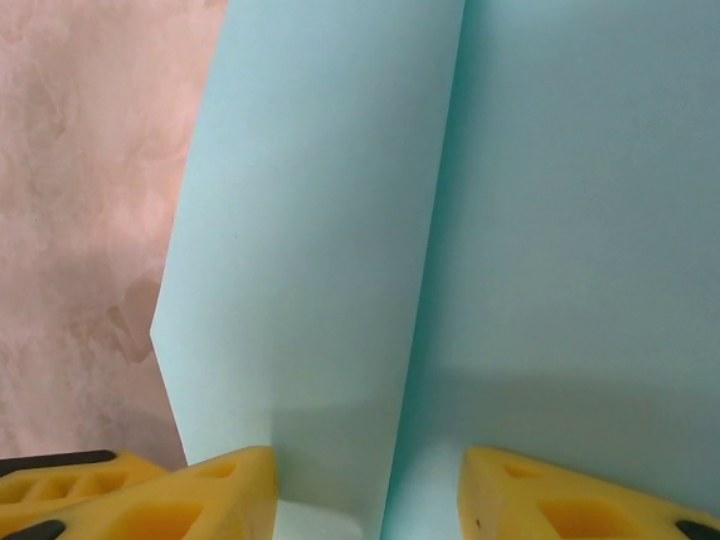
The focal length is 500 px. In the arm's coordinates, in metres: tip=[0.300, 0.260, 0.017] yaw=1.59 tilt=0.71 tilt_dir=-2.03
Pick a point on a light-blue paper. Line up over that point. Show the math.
Light-blue paper: at (590, 320)
Where the gripper would land: (392, 455)
Error right in the image ≈ 0.035 m
Error up in the image ≈ 0.032 m
Image right, in the arm's axes = (cos(yaw), sin(yaw)) = (cos(1.59), sin(1.59)) = (-0.019, 1.000)
Image up, in the arm's axes = (-sin(yaw), cos(yaw)) = (-1.000, -0.019)
Move = error right · image right + error up · image up = 0.035 · (-0.019, 1.000) + 0.032 · (-1.000, -0.019) = (-0.033, 0.034) m
New position = tip + move = (0.300, 0.260) + (-0.033, 0.034) = (0.267, 0.294) m
Length of the move = √((-0.033)² + 0.034²) = 0.047 m
Lined up before the move (within 0.02 m)? 0.047 ≥ 0.02, so no
